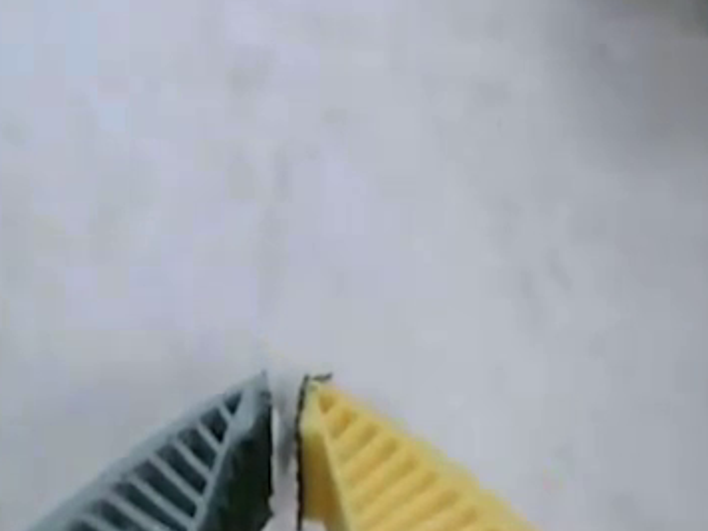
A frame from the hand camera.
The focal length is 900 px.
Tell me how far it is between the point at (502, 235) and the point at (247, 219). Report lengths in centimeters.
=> 5
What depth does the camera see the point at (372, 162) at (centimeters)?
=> 18
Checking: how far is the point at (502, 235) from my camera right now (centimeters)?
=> 17
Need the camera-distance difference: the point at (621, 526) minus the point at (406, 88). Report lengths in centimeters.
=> -4
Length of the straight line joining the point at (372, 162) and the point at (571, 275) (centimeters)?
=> 4
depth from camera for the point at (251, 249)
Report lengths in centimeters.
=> 18
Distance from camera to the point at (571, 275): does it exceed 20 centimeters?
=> no
